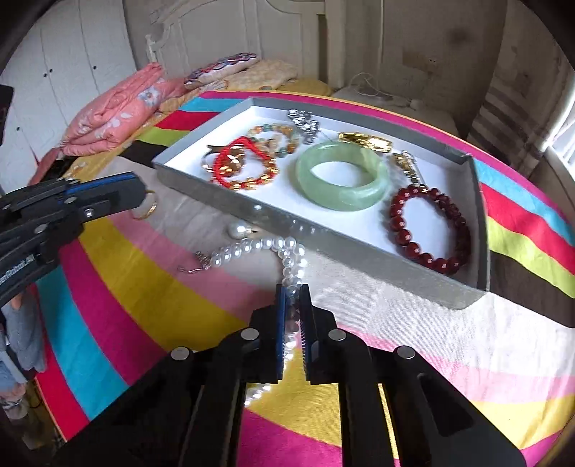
Estimate the extra distance from the camera to pixel x=335, y=77 compared with the grey tray at pixel x=323, y=234. Give it in m. No need to be exact.
~0.68 m

Please give distance of the striped blanket at pixel x=144, y=287 from the grey tray at pixel x=323, y=234. Give it in m. No need to be exact.
~0.14 m

Give me the depth of the striped blanket at pixel x=144, y=287. Give it in m. No need to be exact.
~0.14 m

farther from camera: pixel x=253, y=175 or pixel x=182, y=120?
Pixel x=182, y=120

depth of pixel x=316, y=403
Give it in m. No need to be exact.
~0.09 m

